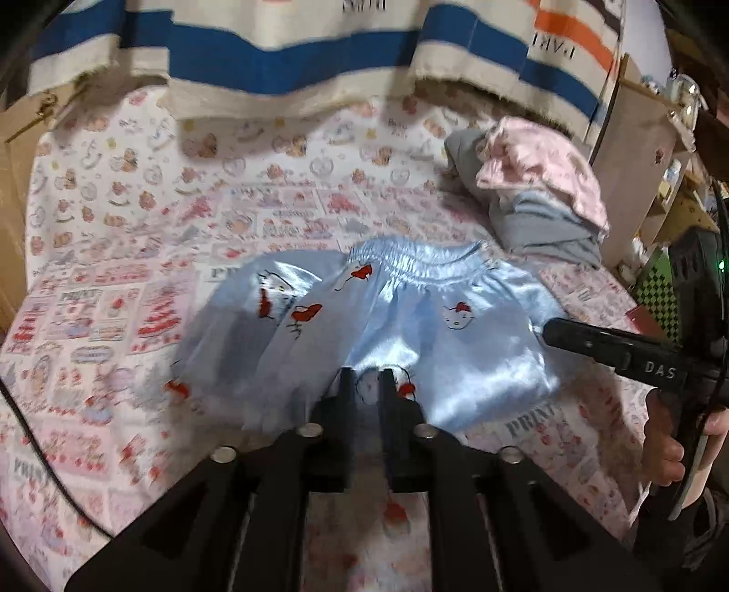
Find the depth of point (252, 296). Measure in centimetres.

12.7 centimetres.

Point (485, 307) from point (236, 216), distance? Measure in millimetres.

251 millimetres.

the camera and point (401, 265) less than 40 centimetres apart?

Yes.

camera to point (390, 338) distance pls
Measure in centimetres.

13.9 centimetres.

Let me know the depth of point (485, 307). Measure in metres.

0.175 metres.

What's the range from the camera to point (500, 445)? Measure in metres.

0.141 metres.

